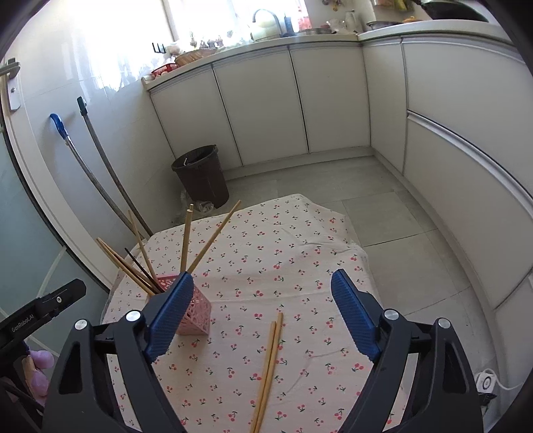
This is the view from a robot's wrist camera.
the dark bin at [199, 170]_width - 212 millimeters
the wooden chopstick at [272, 323] depth estimate - 305 millimeters
the dark bin at [199, 170] range from camera - 924 millimeters
